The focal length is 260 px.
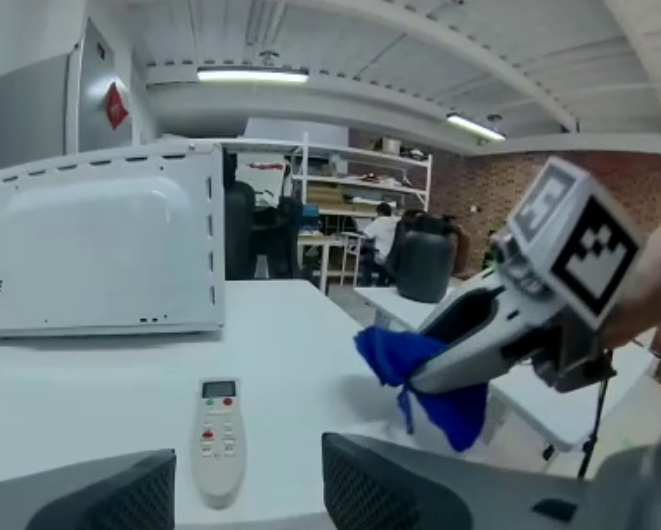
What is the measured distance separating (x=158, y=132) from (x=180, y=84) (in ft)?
2.692

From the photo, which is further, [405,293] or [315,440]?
[405,293]

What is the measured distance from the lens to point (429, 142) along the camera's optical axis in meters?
4.655

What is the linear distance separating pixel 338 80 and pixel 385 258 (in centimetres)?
253.8

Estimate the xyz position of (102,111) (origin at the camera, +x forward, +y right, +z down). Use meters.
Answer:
(0.636, -0.720, -0.585)

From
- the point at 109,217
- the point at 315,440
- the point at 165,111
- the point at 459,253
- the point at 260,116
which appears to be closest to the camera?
the point at 315,440

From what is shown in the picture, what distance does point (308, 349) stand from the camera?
0.356 metres

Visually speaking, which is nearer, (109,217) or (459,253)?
(109,217)

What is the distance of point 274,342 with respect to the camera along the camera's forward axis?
1.175ft

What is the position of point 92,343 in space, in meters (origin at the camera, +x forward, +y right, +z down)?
(0.255, -0.332, 0.103)

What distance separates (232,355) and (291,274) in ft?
4.844

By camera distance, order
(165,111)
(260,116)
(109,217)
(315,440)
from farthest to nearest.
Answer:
1. (260,116)
2. (165,111)
3. (109,217)
4. (315,440)

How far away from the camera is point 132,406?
176 millimetres

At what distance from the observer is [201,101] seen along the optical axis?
121.54 inches

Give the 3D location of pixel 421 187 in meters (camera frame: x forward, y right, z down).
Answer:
(4.490, 1.521, -1.277)

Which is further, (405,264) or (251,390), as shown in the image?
(405,264)

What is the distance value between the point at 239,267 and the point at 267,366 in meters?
0.727

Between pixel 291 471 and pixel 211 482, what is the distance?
6.4 cm

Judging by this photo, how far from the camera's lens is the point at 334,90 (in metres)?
3.529

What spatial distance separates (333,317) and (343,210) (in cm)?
328.8

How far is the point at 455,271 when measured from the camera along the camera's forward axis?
656 millimetres

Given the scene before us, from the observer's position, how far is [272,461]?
16.3cm

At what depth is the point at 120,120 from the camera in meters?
0.765
